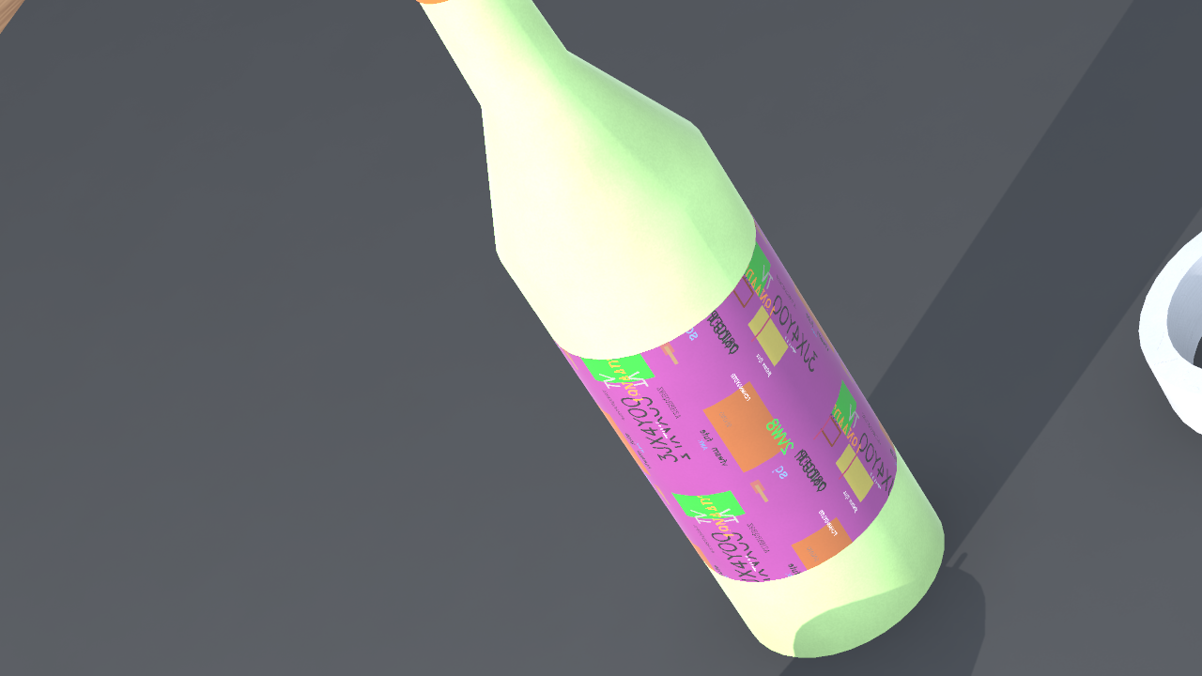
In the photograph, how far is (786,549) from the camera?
51.63 inches

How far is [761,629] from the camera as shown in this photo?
135.1cm

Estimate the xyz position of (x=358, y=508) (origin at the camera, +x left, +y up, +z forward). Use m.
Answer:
(0.094, -0.066, 1.529)

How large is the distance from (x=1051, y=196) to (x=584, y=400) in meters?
0.194

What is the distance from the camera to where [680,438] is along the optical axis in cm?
128.1

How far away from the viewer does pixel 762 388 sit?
4.183 feet

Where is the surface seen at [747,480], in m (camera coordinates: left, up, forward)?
(-0.048, -0.046, 1.292)

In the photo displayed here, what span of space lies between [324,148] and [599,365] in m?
0.484

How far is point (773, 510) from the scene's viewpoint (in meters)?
1.300

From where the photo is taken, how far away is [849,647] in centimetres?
134.1

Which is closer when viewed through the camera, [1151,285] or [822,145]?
[1151,285]

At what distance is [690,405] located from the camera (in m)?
1.270

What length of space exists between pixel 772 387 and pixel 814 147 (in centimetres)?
29.4

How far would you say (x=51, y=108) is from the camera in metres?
1.867

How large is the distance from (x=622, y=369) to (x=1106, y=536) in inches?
7.13

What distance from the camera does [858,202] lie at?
1517 millimetres

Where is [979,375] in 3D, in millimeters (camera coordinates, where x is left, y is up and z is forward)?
(-135, -13, 1411)

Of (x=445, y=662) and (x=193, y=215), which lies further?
(x=193, y=215)

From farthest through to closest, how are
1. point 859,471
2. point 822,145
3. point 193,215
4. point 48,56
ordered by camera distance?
1. point 48,56
2. point 193,215
3. point 822,145
4. point 859,471

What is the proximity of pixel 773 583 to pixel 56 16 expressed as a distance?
727mm

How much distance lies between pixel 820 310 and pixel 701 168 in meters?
0.244

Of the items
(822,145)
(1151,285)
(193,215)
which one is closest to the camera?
(1151,285)

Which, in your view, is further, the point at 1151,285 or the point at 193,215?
the point at 193,215
